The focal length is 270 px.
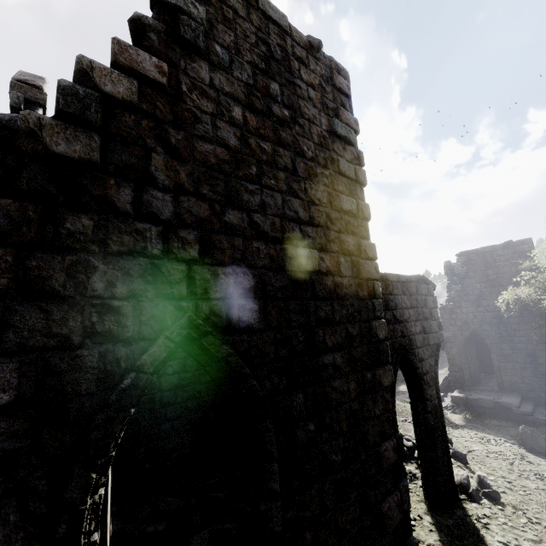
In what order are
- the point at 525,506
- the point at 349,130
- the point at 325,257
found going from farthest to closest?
the point at 525,506, the point at 349,130, the point at 325,257

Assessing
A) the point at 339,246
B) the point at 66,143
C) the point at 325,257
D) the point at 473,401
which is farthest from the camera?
the point at 473,401

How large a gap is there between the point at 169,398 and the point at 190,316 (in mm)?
6241

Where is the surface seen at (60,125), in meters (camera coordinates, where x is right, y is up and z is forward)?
(-1.95, 1.35, 2.50)

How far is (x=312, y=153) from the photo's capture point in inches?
196

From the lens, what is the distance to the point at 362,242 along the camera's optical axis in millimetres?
5402

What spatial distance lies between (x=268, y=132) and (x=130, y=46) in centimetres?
201

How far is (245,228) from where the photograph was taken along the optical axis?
371cm

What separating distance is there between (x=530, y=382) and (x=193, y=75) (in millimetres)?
23880

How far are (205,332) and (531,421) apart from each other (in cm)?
2106

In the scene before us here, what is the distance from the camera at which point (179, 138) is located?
10.9 ft

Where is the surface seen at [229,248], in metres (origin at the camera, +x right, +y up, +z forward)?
(-0.55, 0.31, 3.49)

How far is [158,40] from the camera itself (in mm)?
3375

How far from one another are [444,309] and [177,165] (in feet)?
75.3

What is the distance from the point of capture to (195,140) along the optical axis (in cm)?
346

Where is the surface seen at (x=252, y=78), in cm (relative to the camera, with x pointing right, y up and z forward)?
(-32, 308, 434)

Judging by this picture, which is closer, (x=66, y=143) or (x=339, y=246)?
(x=66, y=143)

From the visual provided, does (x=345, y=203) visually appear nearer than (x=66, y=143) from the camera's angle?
No

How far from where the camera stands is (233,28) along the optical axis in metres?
4.26

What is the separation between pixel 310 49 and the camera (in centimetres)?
559

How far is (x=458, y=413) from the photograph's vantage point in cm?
1709

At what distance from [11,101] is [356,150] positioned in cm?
708
